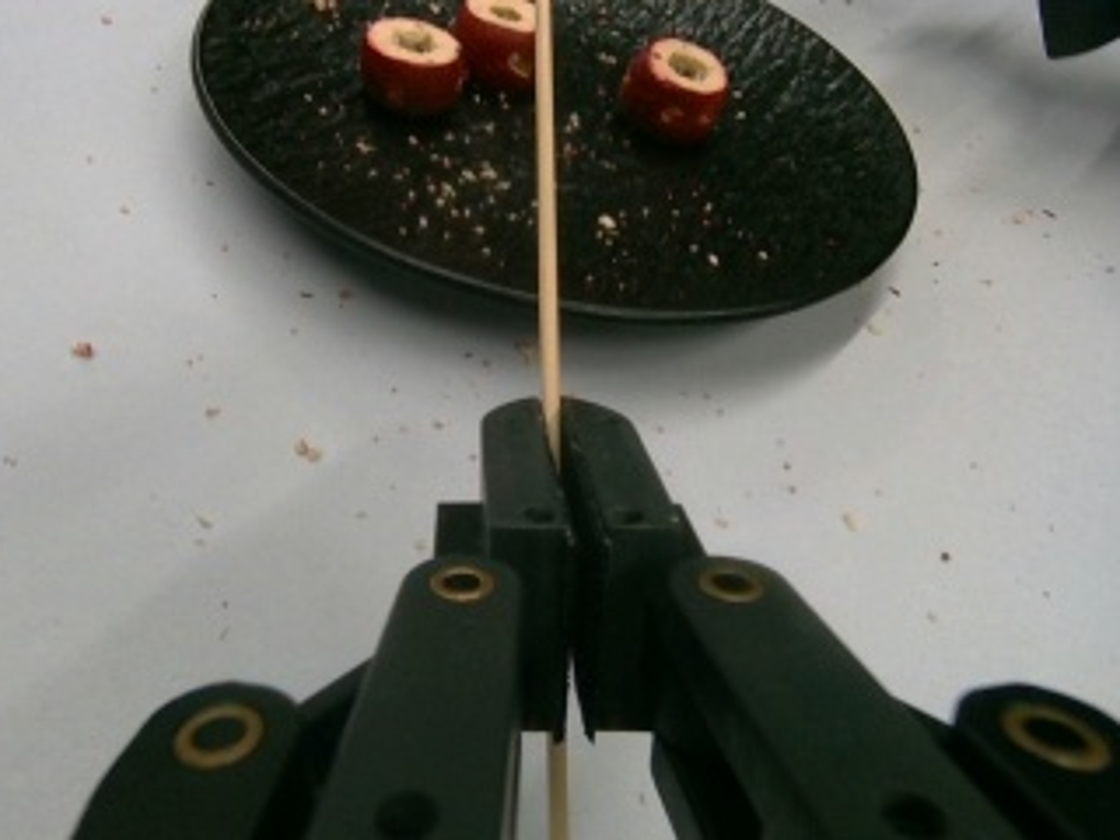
the cored red fruit at (673, 96)_width (cm): 2.8
measured depth of the cored red fruit at (673, 96) (cm): 21.5
